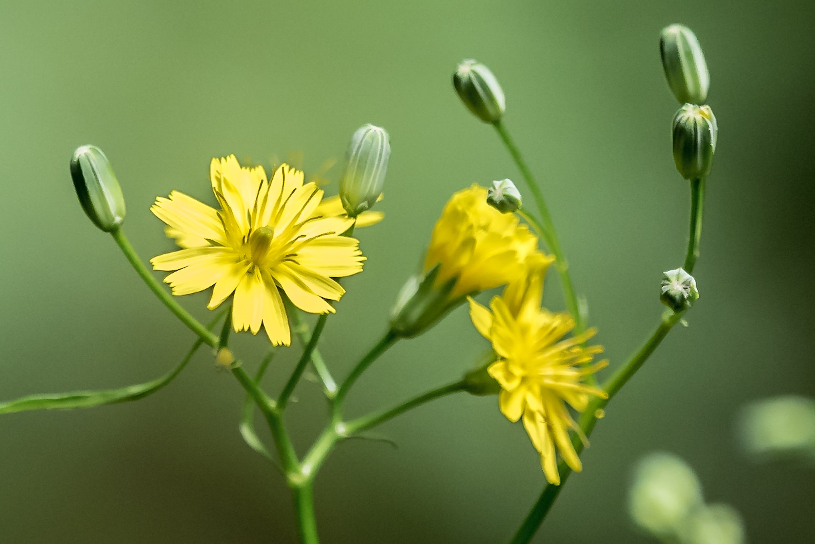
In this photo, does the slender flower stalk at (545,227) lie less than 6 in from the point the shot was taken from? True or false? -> true
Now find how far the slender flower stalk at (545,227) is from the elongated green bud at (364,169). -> About 0.7 in apart.
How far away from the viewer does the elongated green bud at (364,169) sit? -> 2.9 in or so.
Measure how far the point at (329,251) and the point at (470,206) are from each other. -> Close to 0.5 in.
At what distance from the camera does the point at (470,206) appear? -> The point at (470,206) sits about 3.0 in away.
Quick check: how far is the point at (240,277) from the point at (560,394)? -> approx 1.1 in
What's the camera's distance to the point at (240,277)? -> Roughly 2.8 in.
